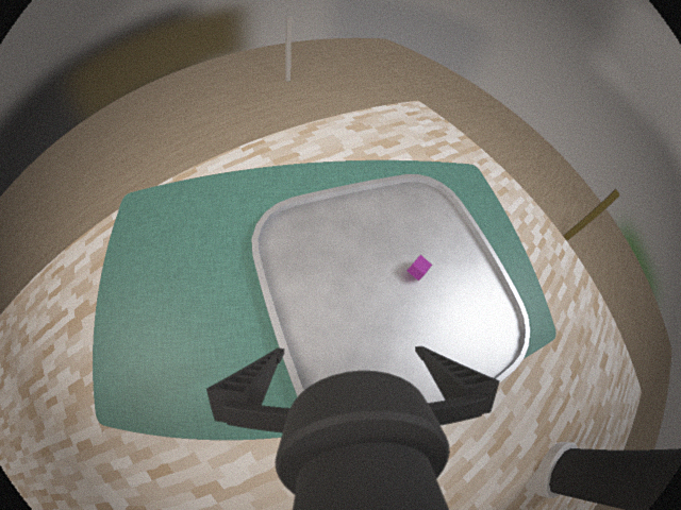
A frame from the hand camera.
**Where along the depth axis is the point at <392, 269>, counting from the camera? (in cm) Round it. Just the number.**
28

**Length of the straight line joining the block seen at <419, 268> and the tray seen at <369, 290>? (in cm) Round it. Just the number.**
6

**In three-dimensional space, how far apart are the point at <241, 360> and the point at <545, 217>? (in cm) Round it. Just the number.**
58

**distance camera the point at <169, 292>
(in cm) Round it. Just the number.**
24

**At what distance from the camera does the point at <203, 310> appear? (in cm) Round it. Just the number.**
24

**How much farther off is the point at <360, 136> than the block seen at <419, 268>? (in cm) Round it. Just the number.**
14

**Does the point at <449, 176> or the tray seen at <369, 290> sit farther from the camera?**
point at <449, 176>

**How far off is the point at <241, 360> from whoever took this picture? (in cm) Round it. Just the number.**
22

